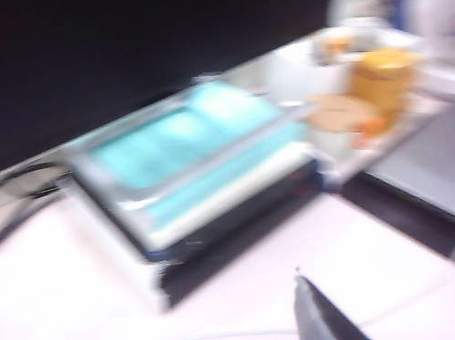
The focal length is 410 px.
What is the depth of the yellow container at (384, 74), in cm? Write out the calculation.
Actual span ≈ 9.0 cm
Edge pixels: (353, 76), (407, 92)
Span in pixels = √((407 - 353)² + (92 - 76)²) = 56 px
Distance from the camera = focal length × actual span / span in pixels = 410 × 9.0 / 56 = 65.9 cm
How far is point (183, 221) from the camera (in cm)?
44.7
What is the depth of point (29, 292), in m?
0.457
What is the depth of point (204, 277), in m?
0.449
